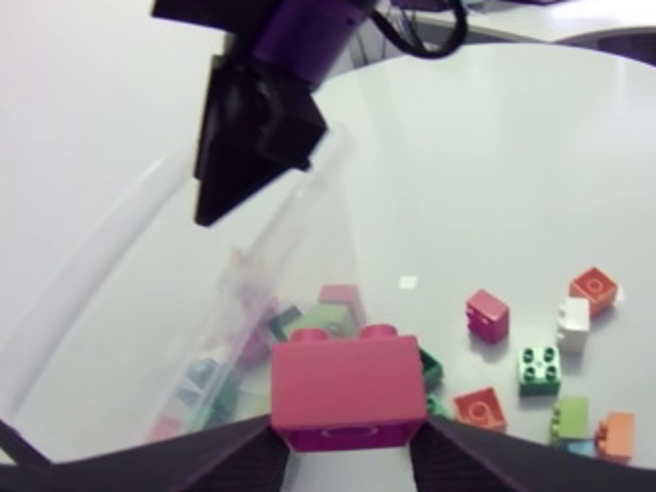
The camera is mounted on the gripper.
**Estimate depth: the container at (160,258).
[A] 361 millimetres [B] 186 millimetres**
A

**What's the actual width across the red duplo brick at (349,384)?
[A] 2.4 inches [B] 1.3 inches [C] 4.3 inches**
B

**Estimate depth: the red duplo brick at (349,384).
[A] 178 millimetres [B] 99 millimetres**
B

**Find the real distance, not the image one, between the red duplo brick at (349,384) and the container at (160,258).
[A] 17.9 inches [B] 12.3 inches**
B

